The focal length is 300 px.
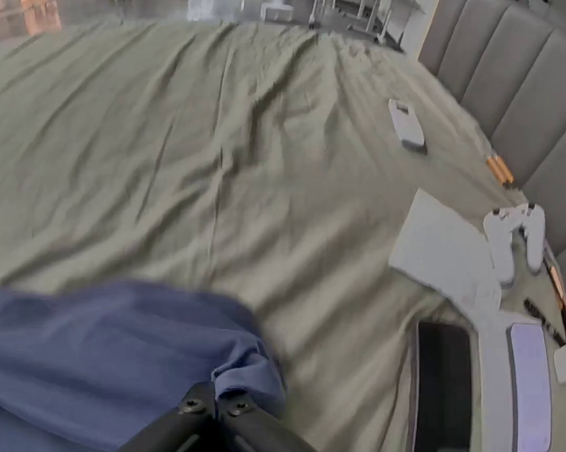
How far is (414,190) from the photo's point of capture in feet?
1.30

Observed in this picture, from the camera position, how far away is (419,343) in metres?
0.25

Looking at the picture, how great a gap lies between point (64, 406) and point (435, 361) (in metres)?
0.31

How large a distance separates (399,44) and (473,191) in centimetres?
327.3

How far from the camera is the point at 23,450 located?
111 millimetres

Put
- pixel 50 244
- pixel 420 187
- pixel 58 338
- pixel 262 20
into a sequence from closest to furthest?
pixel 58 338 < pixel 50 244 < pixel 420 187 < pixel 262 20

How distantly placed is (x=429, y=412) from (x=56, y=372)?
304mm

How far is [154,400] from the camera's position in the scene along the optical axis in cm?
15.8

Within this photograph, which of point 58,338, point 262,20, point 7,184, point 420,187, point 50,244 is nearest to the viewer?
point 58,338

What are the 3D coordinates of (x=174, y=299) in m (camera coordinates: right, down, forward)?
(-0.082, 0.056, 0.213)

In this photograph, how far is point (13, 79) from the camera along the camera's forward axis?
42.5 centimetres

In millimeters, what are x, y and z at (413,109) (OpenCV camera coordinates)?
(278, -243, 567)

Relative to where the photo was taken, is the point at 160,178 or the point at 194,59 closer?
the point at 160,178

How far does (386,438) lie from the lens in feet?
0.64

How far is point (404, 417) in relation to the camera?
20.8 cm

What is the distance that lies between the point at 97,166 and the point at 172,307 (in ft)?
0.70

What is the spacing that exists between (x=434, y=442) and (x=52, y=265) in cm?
38.3

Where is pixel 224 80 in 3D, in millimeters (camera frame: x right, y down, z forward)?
(-92, -260, 484)

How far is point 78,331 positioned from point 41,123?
0.36 meters

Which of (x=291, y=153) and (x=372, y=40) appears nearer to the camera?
(x=291, y=153)

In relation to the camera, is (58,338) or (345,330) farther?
(345,330)

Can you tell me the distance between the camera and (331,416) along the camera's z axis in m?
0.20

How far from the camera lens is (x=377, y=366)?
9.13 inches
